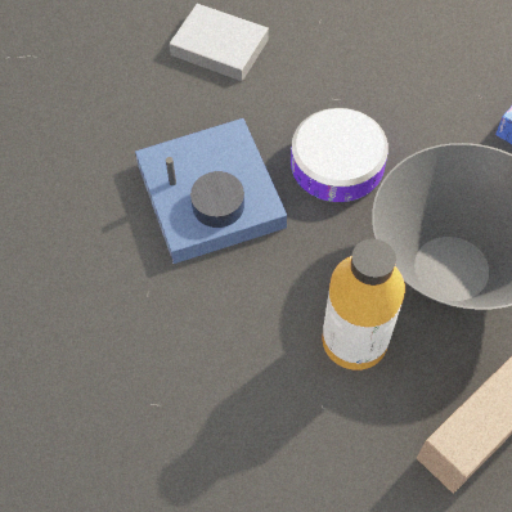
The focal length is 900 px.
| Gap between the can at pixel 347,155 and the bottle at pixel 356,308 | 10 cm |
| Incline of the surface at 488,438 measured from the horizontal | 0 deg |
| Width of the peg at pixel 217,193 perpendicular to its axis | 5 cm |
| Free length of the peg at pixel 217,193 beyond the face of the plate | 2 cm |
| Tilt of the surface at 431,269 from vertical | 90 deg |
